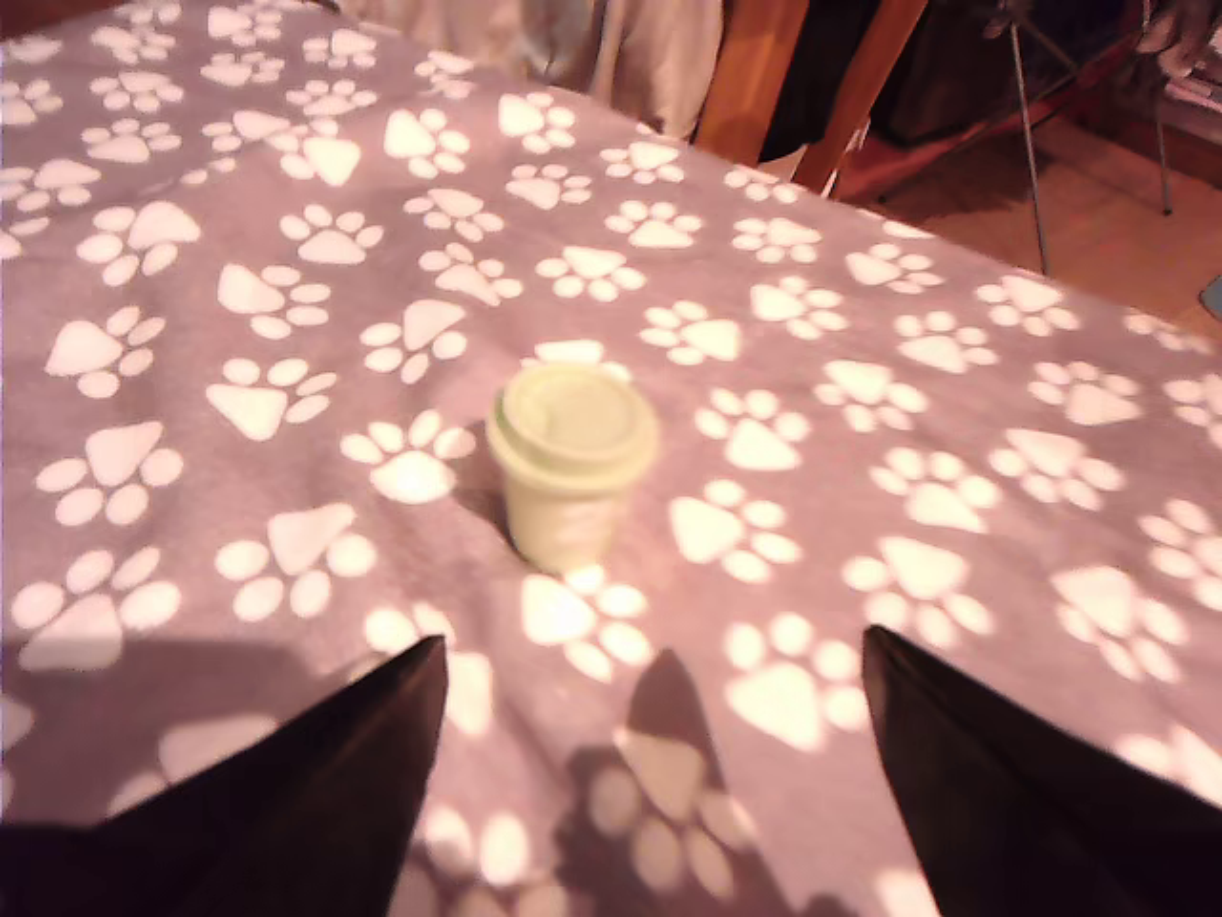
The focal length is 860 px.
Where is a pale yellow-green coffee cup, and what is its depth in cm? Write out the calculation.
Location: (569, 428)
Opposite edges: (515, 544), (605, 373)
Size in the image = sqrt((605 - 515)^2 + (544 - 373)^2) = 193 px
Real size ≈ 4.3 cm
Distance from the camera = focal length * real size / size in the image = 860 * 4.3 / 193 = 19.2 cm
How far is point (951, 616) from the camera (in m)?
0.204
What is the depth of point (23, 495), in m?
0.196
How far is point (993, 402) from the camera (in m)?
0.263
